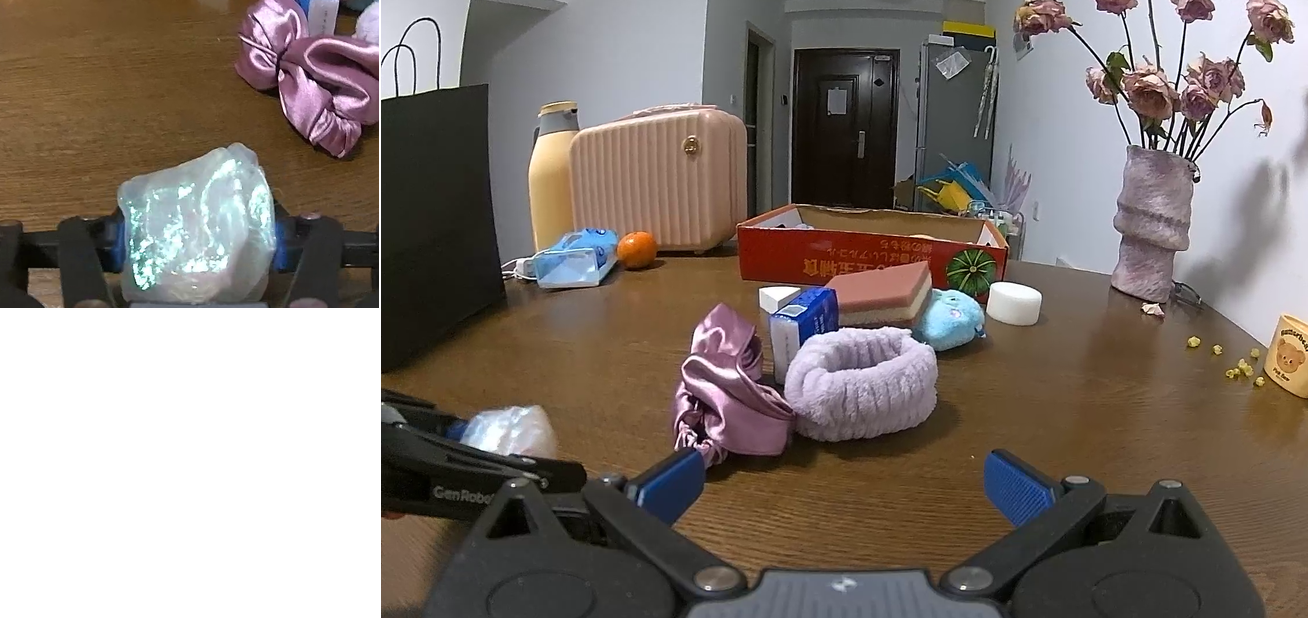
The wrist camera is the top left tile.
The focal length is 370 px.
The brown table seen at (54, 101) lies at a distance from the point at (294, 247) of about 0.190 meters.
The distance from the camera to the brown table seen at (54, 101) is 0.237 meters.
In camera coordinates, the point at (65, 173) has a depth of 0.195 meters.
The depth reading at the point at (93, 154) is 0.205 meters.
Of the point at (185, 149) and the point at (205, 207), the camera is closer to the point at (205, 207).
